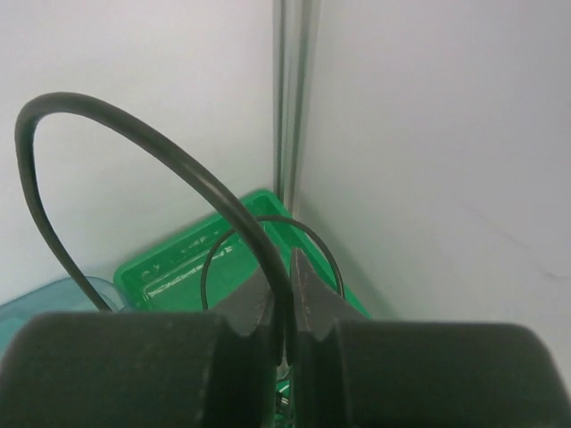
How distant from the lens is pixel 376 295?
1.497ft

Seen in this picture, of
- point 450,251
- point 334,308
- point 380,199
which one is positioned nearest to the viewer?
point 334,308

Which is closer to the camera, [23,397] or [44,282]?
[23,397]

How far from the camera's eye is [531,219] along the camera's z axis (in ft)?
0.712

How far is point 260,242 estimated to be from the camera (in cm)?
9.6

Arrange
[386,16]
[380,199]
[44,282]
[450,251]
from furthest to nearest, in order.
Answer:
[44,282] > [380,199] > [450,251] > [386,16]

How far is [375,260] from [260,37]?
27.3 cm

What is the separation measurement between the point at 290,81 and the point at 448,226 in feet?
0.703

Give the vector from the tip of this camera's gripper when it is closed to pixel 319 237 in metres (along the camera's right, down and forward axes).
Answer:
(0.052, 0.011, 0.381)

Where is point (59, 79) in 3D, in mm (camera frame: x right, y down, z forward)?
(-167, -102, 254)

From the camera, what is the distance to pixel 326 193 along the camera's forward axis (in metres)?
0.447

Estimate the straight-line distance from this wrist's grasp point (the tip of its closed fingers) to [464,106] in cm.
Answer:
16.1

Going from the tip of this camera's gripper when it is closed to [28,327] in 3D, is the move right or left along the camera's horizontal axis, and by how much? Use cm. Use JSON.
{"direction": "left", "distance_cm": 2.4}

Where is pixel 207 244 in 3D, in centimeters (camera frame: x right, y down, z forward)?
(-12.1, 4.0, 53.0)

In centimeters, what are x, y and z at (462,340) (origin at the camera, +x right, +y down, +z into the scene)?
(1.6, 1.1, 3.2)

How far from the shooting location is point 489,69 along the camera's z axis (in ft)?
0.641

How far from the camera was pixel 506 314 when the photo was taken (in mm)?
273

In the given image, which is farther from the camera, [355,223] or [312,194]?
[312,194]

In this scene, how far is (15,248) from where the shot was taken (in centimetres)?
35.1

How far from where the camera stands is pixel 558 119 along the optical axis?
0.584ft

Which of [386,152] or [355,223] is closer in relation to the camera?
[386,152]

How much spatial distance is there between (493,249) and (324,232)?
0.276 m

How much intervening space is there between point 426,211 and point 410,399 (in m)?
0.291

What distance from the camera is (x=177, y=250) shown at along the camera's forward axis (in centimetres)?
49.7

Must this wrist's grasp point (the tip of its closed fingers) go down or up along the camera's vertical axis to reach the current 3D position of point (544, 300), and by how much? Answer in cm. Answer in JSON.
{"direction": "down", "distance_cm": 3.8}

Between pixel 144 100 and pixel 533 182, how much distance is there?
30.2 centimetres

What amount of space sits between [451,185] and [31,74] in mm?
313
